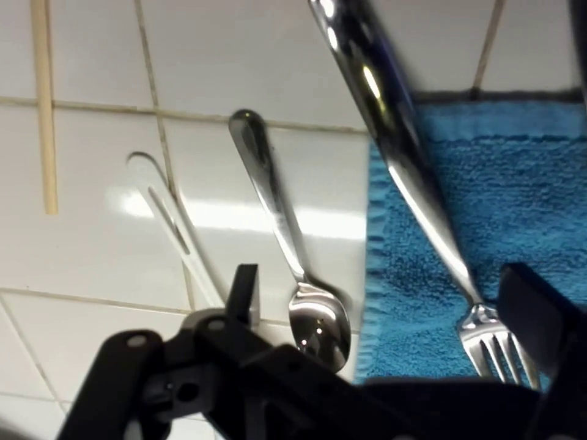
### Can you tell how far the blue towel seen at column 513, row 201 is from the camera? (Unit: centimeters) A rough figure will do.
16 centimeters

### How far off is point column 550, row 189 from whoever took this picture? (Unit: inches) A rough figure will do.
6 inches

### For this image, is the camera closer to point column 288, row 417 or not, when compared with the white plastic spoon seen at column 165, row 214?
yes

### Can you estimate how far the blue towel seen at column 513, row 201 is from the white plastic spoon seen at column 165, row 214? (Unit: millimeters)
139 millimeters

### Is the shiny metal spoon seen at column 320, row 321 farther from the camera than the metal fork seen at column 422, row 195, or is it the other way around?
the shiny metal spoon

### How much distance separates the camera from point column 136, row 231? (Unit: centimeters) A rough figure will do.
20 centimeters

